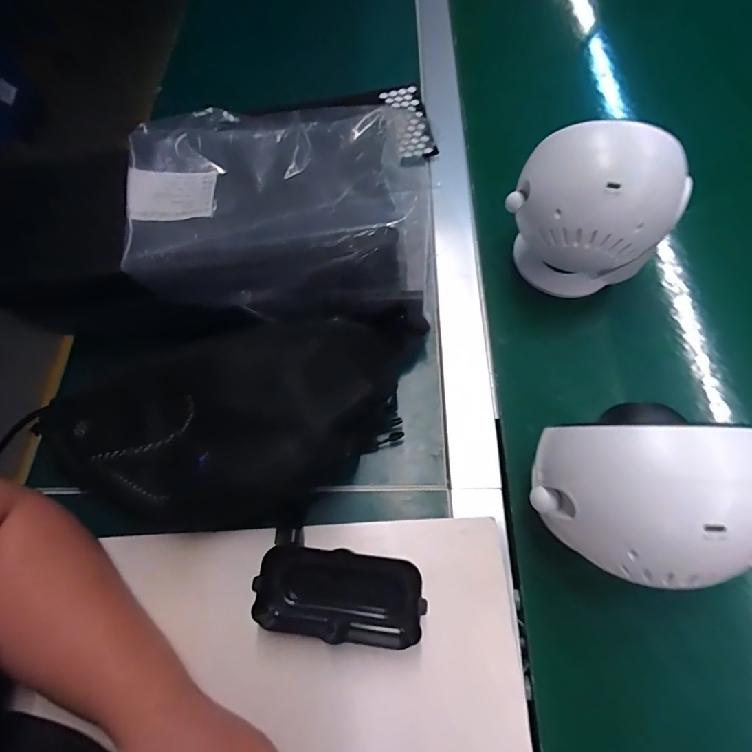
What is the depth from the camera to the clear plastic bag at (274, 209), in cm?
33.9
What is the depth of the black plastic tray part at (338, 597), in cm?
28.1
